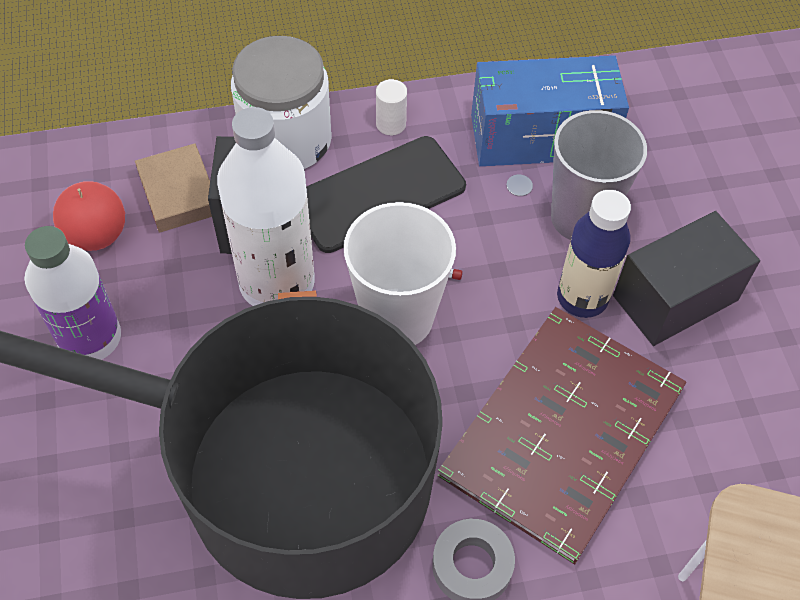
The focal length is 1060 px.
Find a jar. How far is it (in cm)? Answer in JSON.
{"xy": [286, 92], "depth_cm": 92.9}
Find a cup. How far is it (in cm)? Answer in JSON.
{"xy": [400, 264], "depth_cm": 91.4}
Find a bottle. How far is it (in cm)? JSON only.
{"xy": [70, 294], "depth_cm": 81.5}
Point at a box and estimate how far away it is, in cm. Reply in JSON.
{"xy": [175, 187], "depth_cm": 97.3}
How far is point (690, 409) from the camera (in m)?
0.887
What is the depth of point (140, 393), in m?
0.759
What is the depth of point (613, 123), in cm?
92.2
